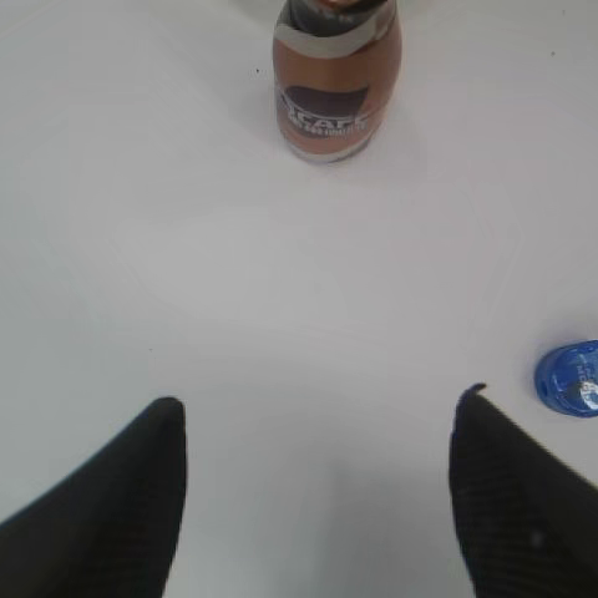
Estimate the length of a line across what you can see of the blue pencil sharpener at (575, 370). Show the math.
Real span: about 3.7 cm
Opposite edges: (570, 344), (586, 417)
Apparent span = sqrt((586 - 570)^2 + (417 - 344)^2) = 75 px
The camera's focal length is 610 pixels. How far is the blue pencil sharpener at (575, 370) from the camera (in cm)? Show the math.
Depth = focal length * real span / apparent span = 610 * 3.7 / 75 = 30.1 cm
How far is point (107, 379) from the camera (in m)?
0.323
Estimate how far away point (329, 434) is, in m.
0.322
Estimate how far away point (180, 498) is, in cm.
11.3
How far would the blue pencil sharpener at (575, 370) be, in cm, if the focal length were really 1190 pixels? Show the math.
Depth = focal length * real span / apparent span = 1190 * 3.7 / 75 = 58.7 cm
